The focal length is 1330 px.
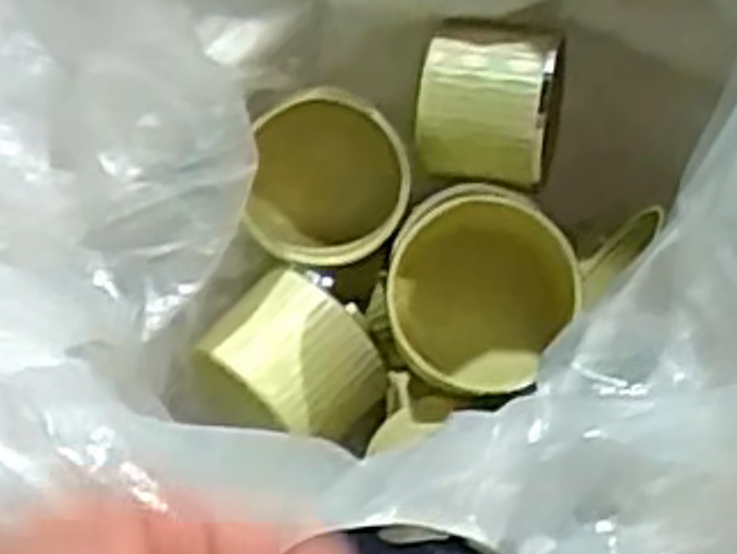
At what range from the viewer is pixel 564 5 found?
0.814 metres

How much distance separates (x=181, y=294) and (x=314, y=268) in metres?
0.098

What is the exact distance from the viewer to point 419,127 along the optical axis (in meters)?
0.839

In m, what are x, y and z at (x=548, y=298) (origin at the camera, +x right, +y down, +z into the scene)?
(0.104, 0.013, 0.762)

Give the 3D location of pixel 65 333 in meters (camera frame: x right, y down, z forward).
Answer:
(-0.142, 0.026, 0.627)

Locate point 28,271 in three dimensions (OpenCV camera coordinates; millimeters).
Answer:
(-161, -3, 631)

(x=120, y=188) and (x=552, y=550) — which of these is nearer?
(x=552, y=550)

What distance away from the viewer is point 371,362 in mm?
841

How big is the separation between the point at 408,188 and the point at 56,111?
23.6 cm

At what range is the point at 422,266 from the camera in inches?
30.83

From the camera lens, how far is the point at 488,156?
836mm

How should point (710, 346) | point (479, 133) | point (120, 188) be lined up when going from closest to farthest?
point (710, 346) < point (120, 188) < point (479, 133)

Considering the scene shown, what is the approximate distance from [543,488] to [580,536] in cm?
2.9

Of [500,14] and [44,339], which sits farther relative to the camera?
[500,14]

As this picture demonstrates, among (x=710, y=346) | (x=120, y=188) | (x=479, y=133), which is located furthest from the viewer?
(x=479, y=133)

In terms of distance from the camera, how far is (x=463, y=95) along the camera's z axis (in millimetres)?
818

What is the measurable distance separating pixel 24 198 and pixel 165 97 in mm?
131

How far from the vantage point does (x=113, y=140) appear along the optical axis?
741mm

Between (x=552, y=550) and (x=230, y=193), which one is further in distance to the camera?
(x=230, y=193)

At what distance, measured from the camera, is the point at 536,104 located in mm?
810

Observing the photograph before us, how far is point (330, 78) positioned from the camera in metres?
0.889

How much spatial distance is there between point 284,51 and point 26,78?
0.241 m

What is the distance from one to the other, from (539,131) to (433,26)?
0.097 m
